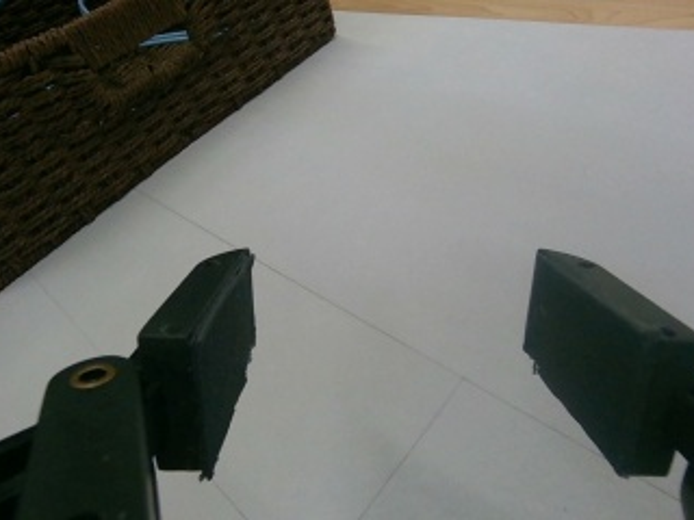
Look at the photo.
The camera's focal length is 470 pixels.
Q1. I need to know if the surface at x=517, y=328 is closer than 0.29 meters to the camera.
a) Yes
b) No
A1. a

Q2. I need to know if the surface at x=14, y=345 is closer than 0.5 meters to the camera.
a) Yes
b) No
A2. a

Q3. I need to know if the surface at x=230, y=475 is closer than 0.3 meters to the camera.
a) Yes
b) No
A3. a

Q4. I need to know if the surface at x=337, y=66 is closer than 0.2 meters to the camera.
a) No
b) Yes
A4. a

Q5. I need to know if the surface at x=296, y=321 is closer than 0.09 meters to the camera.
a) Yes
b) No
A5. b

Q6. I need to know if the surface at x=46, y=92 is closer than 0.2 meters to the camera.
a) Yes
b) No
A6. b

